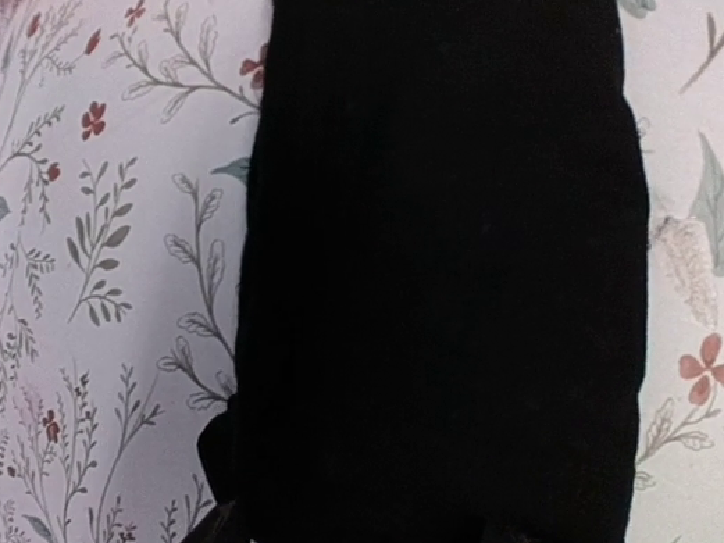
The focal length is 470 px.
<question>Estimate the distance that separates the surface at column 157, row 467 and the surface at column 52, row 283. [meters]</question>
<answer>About 0.087 m apart.</answer>
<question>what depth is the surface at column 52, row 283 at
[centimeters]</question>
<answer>Depth: 16.4 cm.</answer>
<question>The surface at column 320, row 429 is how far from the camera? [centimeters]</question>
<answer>The surface at column 320, row 429 sits about 11.1 cm away.</answer>
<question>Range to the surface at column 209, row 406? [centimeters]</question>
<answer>About 13.1 cm.</answer>
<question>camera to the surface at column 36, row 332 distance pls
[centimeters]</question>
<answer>Looks like 16.9 cm.</answer>
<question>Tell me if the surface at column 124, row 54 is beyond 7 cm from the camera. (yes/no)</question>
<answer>Yes.</answer>
